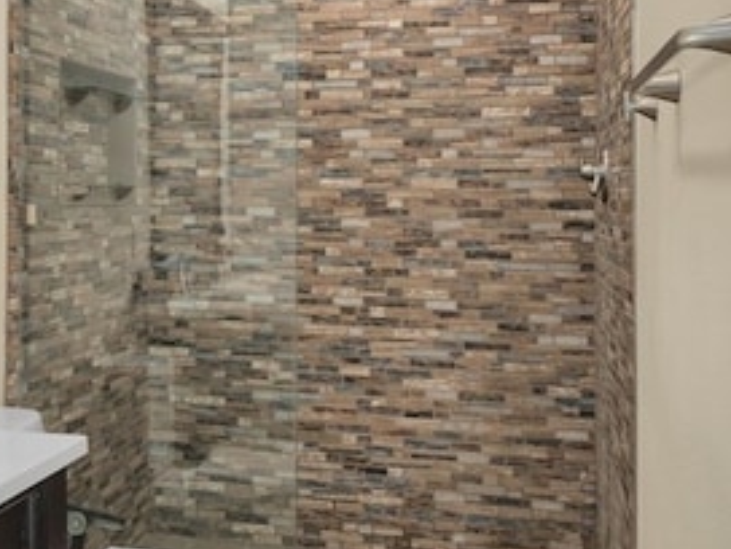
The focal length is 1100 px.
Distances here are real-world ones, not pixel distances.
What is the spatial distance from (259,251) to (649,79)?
1.40 metres

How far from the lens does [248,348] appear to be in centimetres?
290

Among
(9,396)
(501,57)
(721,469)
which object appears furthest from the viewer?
(501,57)

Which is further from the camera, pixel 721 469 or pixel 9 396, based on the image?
pixel 9 396

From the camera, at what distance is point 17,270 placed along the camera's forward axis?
9.00 ft

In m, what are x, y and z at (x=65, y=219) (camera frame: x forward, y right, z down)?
(2.85, -0.80, -0.14)

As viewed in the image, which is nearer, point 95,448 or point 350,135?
point 95,448

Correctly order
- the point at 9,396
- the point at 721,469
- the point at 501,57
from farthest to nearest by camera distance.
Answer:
1. the point at 501,57
2. the point at 9,396
3. the point at 721,469

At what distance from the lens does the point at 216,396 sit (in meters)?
2.93

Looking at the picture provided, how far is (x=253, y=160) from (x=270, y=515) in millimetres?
941

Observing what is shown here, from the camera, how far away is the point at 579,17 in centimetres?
360

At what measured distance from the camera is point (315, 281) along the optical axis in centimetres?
377

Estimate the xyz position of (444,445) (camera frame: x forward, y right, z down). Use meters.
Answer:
(3.76, 0.25, 0.56)

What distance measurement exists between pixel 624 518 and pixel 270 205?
1.15m

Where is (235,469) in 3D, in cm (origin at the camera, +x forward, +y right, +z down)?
(295, -35, 52)

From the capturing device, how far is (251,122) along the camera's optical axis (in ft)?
9.41

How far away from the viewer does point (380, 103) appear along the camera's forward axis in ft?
12.1

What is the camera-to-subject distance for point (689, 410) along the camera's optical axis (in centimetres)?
182

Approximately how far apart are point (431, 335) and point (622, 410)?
1.00 m

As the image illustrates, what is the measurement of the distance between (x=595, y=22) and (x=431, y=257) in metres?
0.90

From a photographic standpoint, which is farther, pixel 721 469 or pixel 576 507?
pixel 576 507

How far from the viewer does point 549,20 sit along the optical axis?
3.61 meters

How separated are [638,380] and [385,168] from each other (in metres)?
1.42
